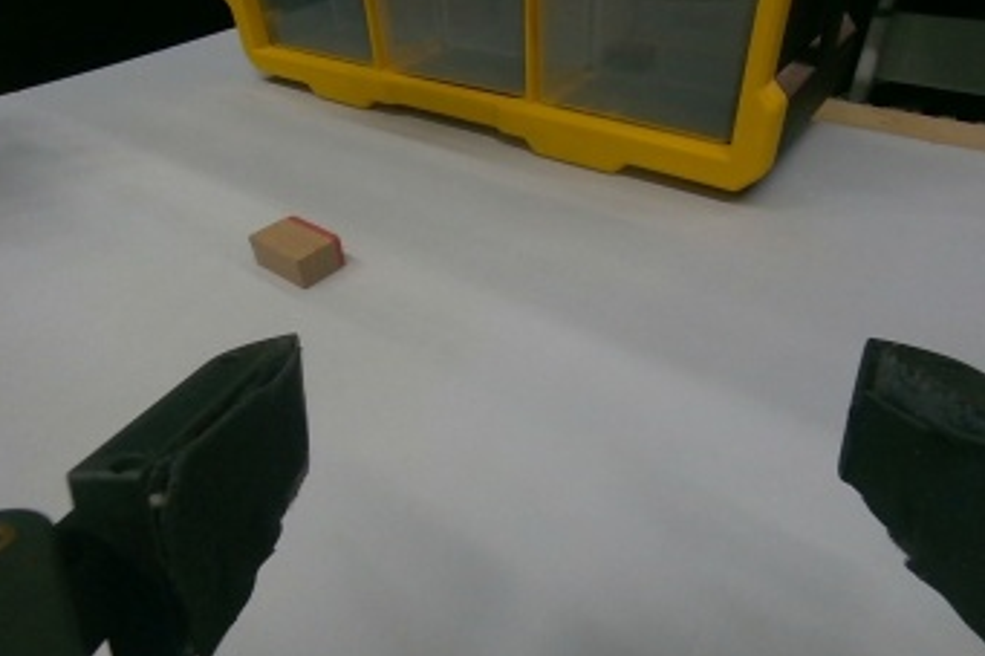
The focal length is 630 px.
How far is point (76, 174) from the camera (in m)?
0.373
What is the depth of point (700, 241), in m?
0.286
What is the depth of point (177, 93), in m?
0.479
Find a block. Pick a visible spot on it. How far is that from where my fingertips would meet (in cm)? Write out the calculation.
Where the fingertips would meet: at (559, 371), depth ≈ 11.2 cm
Block: at (296, 249), depth ≈ 26.7 cm
Ahead = object depth - fingertip depth = 26.7 - 11.2 = 15.5 cm
Right of the fingertips ≈ -10.0 cm
Down from the fingertips ≈ -4.3 cm
Total distance = √(ahead² + right² + down²) = √(15.5² + (-10.0)² + (-4.3)²) = 18.9 cm
